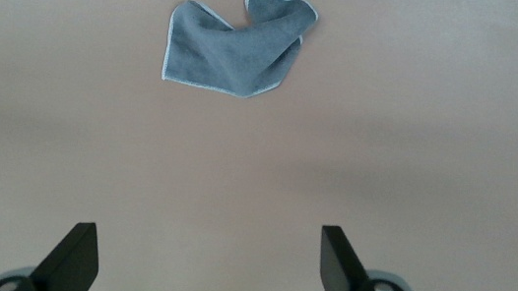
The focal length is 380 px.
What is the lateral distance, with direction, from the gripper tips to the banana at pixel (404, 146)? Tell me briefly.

I don't see a banana.

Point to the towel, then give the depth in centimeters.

(235, 49), 53 cm

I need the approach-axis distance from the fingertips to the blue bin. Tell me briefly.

I can't see the blue bin here.

